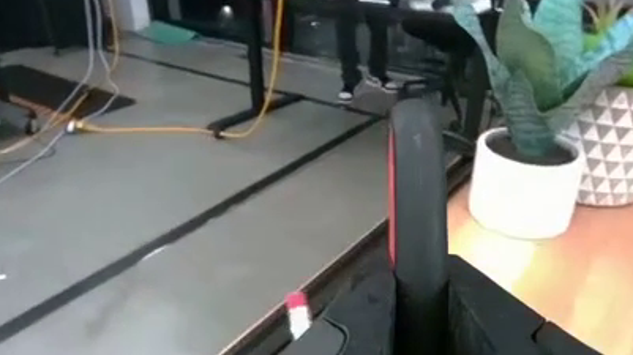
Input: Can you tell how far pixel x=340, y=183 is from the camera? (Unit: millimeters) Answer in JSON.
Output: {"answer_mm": 2368}
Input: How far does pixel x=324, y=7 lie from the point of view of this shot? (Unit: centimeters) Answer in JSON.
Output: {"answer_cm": 222.5}
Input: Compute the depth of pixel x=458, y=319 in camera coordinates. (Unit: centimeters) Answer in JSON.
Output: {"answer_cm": 7.6}
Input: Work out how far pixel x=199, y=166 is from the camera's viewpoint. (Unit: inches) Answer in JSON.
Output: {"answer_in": 99.8}
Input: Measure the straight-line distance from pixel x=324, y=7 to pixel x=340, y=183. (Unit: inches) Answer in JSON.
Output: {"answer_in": 30.8}
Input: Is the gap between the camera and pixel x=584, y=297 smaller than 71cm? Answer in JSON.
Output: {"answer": true}
